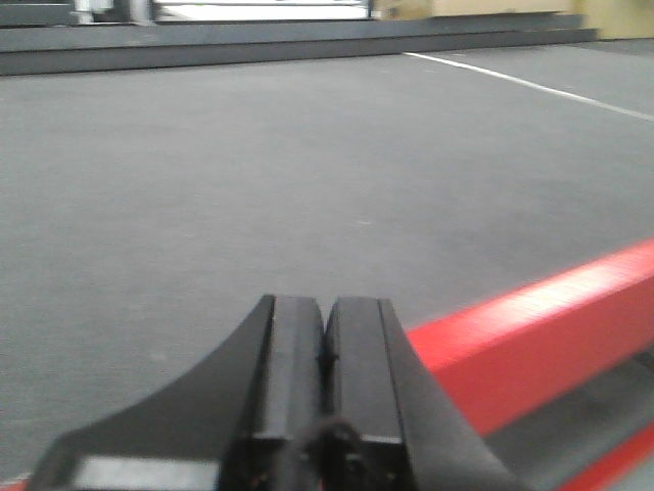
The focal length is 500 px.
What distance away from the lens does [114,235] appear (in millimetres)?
411

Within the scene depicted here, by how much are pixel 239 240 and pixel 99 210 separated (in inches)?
5.40

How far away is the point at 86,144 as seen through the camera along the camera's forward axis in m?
0.596

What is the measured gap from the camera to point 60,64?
932mm

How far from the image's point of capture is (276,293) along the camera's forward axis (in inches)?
13.58

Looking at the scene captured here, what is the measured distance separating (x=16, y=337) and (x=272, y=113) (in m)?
0.533

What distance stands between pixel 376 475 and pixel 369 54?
1.345m

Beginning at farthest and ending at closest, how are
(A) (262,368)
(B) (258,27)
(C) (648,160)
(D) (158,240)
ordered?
(B) (258,27) > (C) (648,160) > (D) (158,240) > (A) (262,368)

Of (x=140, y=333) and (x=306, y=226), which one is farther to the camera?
(x=306, y=226)

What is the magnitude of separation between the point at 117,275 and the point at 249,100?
52.3cm

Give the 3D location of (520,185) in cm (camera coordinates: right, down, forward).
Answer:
(21.9, -4.0, 54.0)

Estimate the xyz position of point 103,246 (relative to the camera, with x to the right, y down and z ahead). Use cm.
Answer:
(-16.5, 1.8, 39.5)

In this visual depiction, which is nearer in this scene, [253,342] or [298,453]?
[298,453]

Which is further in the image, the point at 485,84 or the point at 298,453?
the point at 485,84

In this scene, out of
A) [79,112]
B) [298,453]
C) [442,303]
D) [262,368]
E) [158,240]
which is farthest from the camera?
[79,112]

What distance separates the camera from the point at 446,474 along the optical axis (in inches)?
2.54

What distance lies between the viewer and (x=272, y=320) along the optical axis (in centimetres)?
10.3

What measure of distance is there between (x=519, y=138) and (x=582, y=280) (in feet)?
1.338

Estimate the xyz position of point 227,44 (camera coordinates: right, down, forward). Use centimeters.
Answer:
(-19.2, -38.9, 110.3)

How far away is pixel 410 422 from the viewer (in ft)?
0.252

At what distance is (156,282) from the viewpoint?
0.353m

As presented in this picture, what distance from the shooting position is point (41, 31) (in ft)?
3.134

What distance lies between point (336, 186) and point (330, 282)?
0.187 m
